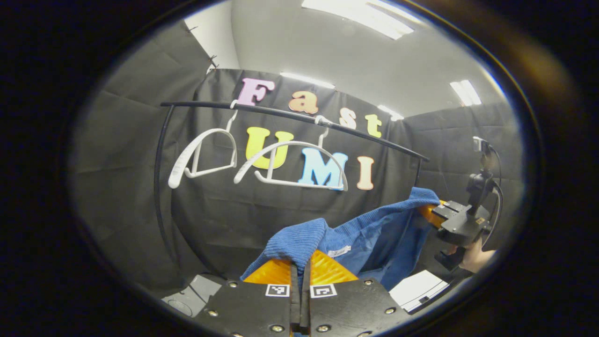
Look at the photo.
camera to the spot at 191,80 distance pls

~0.710 meters

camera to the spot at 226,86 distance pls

~0.910 meters

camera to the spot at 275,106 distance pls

~1.051 meters

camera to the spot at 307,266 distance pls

~0.090 meters

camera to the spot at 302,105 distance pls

~1.107 meters

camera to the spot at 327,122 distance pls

~0.341 meters

